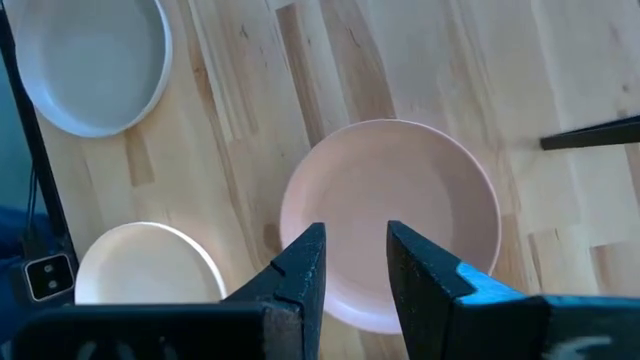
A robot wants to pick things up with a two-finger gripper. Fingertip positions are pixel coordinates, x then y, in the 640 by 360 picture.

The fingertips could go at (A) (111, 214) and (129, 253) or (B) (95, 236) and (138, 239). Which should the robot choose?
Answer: A

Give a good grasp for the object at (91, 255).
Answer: [[138, 211], [144, 238]]

